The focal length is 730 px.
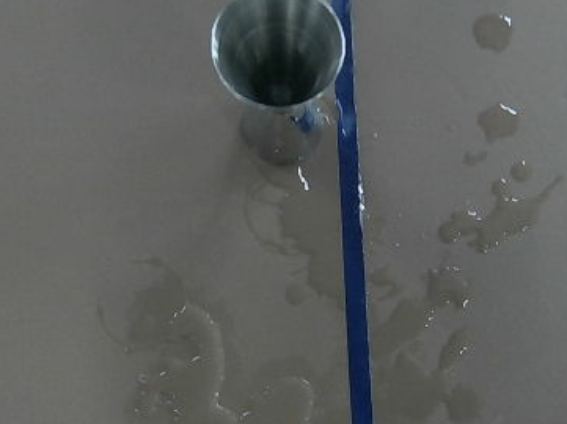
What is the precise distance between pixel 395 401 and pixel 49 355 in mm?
168

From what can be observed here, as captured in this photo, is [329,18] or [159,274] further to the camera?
[159,274]

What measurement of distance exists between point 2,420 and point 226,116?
17.9 cm

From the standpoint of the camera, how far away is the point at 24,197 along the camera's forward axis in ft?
1.227

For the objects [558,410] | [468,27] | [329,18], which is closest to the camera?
[329,18]

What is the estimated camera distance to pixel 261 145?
0.375m

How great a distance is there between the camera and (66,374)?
36.3 cm

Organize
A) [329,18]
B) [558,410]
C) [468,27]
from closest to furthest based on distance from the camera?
[329,18] → [558,410] → [468,27]

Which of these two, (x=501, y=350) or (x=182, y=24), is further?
(x=182, y=24)

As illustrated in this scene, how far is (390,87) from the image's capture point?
1.245 feet

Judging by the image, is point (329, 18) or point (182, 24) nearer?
point (329, 18)

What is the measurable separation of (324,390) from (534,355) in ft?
0.353

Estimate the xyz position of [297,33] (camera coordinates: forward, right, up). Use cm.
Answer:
(28.7, 0.6, 7.0)

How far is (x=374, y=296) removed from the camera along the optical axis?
1.199 feet

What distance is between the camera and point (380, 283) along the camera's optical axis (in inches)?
14.42

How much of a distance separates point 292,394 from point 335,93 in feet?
0.505

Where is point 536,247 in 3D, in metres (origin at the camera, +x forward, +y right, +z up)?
(0.368, 0.131, -0.018)

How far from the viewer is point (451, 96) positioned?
1.242ft

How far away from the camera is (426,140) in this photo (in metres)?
0.376

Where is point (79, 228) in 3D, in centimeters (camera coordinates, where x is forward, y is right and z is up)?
(37.2, -9.9, -0.8)

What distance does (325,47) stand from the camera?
0.279 m

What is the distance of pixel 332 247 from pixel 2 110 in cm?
17.8

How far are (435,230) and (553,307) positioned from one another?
0.072 m
